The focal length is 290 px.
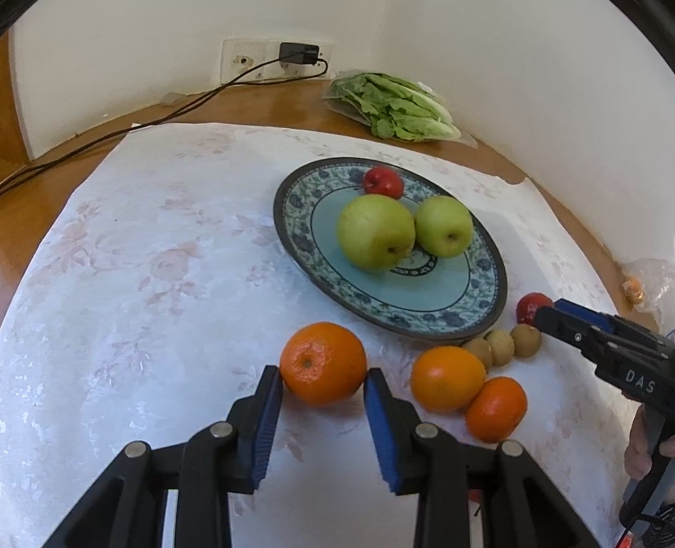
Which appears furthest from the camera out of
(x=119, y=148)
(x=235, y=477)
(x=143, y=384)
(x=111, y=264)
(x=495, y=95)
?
(x=495, y=95)

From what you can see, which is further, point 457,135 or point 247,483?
point 457,135

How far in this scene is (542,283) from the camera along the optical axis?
0.241 metres

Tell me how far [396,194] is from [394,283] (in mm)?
77

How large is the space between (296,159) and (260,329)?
0.598 feet

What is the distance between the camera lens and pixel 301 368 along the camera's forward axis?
10.5 cm

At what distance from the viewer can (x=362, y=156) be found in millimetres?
301

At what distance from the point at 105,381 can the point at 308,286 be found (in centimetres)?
12.1

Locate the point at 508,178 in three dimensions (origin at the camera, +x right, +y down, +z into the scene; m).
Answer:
(0.307, -0.177, 0.436)

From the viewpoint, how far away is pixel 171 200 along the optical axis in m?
0.183

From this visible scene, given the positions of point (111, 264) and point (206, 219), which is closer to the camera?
point (111, 264)

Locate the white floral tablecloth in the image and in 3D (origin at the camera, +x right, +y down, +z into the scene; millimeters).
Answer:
[143, 285], at (-107, 4, 135)

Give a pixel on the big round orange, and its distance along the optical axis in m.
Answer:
(323, 363), 0.104 m

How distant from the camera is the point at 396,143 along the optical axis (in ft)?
1.187

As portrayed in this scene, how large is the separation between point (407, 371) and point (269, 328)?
76 mm

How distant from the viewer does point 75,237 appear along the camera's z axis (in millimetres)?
140

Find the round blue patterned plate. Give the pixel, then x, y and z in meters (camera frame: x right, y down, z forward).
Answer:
(432,316), at (0.057, 0.024, 0.165)

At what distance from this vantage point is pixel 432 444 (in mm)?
67

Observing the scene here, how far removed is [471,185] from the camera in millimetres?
329

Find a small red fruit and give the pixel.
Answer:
(382, 182)

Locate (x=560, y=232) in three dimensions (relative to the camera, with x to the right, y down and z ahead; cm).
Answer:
(32.7, -6.9, 33.2)
